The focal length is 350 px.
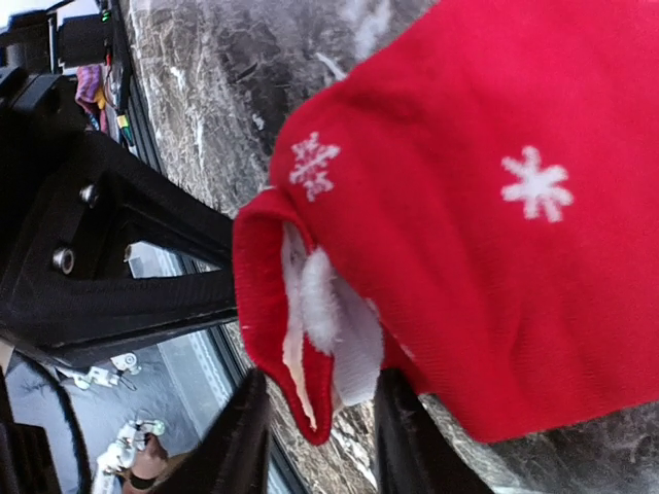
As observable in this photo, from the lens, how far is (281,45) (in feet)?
0.325

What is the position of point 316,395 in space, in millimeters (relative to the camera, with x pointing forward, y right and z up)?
(81, -1, -36)

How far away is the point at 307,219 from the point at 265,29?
0.244ft

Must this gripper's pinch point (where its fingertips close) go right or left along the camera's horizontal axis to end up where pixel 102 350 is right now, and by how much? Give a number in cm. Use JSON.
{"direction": "left", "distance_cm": 6.5}

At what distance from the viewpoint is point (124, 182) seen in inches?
3.70

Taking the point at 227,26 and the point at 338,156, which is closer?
the point at 338,156

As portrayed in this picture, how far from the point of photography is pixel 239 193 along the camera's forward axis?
5.90 inches

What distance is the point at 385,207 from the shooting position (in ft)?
0.212

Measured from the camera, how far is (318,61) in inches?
3.49

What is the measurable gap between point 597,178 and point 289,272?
2.76 inches

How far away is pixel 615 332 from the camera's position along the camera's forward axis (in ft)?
0.132

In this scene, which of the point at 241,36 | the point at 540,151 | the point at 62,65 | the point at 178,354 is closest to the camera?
the point at 540,151

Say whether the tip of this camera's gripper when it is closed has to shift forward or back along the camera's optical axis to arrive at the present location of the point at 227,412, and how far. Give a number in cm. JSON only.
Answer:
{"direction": "back", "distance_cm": 2.3}

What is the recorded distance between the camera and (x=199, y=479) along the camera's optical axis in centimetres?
4.0

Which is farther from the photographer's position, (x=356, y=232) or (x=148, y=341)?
(x=148, y=341)

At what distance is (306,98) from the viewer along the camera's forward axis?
0.319ft

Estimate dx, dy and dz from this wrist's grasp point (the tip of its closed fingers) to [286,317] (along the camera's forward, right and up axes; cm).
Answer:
(0.9, -1.0, 1.2)

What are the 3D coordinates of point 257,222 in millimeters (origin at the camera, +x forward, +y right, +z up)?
(83, -15, 6)

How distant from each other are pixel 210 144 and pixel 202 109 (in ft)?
0.062

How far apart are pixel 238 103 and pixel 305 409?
113 millimetres

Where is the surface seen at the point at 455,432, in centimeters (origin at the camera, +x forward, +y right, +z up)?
(8.6, 3.9, -5.2)

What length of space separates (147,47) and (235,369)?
0.254m

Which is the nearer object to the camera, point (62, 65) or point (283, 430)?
point (283, 430)

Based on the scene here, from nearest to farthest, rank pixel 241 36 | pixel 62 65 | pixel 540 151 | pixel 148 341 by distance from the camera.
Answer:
pixel 540 151 < pixel 148 341 < pixel 241 36 < pixel 62 65

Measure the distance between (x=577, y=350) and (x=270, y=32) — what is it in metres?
0.119

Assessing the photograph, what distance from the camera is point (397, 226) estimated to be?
0.063 meters

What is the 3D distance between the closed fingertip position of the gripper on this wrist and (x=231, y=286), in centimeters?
3.5
